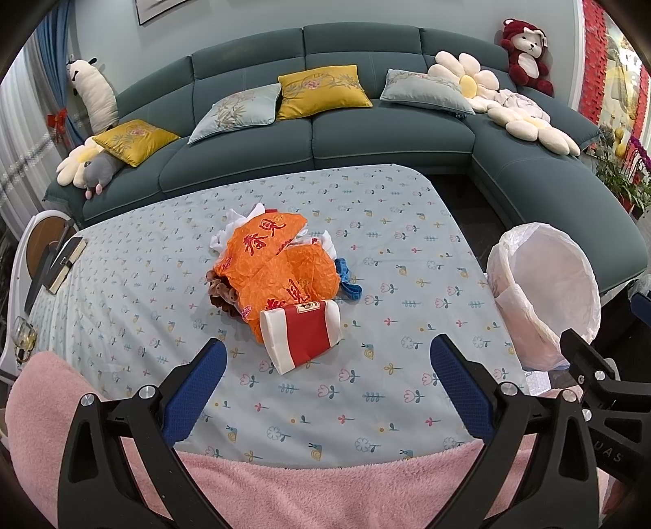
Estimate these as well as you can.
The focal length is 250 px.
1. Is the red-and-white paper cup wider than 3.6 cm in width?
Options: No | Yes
Yes
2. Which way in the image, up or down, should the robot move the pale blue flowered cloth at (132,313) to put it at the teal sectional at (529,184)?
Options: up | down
up
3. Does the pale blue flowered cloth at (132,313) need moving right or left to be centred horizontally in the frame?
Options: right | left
right
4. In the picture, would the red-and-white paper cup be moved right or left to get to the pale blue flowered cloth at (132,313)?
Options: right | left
left
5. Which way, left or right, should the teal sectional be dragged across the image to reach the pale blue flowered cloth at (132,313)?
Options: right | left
left
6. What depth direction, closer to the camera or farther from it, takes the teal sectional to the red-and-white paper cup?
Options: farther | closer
closer
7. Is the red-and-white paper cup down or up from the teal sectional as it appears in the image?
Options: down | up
down
